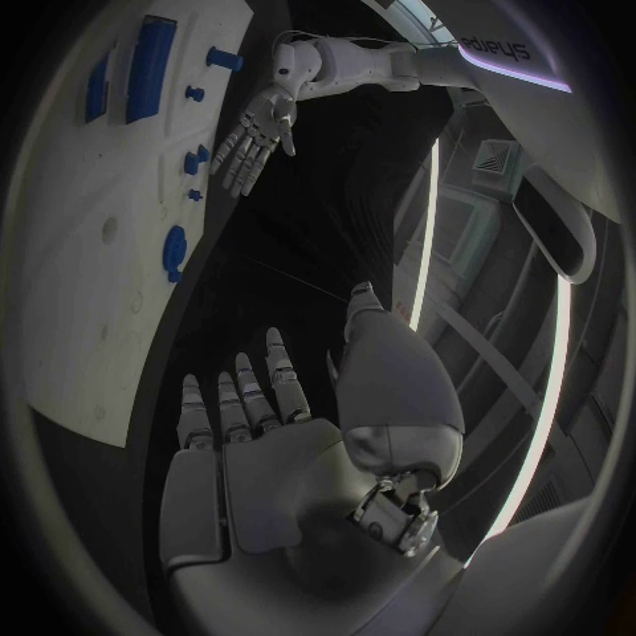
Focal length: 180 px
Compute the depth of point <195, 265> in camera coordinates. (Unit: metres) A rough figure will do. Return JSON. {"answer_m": 0.40}
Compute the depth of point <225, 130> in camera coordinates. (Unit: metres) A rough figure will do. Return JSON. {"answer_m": 0.28}
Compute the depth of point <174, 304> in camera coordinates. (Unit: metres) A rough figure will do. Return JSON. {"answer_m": 0.31}
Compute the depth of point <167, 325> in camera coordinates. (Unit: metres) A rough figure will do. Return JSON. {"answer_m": 0.29}
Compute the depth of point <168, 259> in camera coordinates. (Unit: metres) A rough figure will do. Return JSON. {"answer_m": 0.22}
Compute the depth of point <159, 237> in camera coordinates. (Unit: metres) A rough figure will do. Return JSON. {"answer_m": 0.18}
